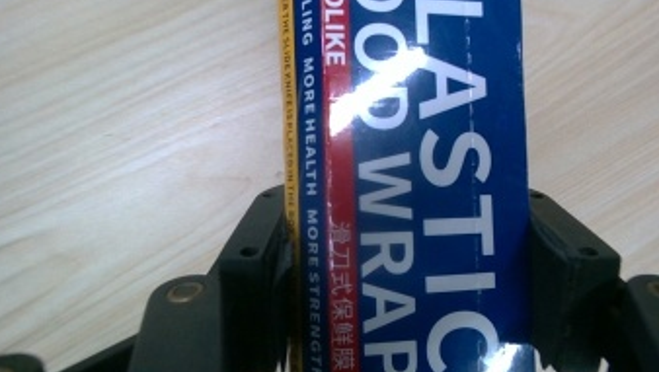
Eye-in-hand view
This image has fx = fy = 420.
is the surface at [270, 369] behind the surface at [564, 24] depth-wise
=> no
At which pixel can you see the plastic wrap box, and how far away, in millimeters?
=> [410, 189], 82 mm
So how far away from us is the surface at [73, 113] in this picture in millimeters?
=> 189 mm
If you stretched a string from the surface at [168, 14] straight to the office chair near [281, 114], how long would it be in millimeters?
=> no office chair visible
